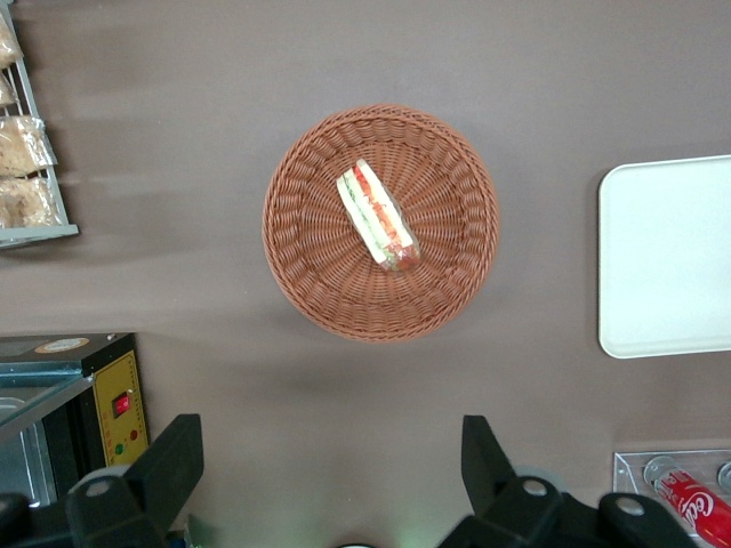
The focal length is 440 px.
Compared with the jaws, is the sandwich at column 378, row 216 on the left or the right? right
In the approach direction, what's the distance between the fingertips and the sandwich at column 378, row 216? roughly 35.4 cm
Determine the vertical component, in the gripper camera image, of the sandwich at column 378, row 216's offset from the gripper's pointing line. 6.7 cm up
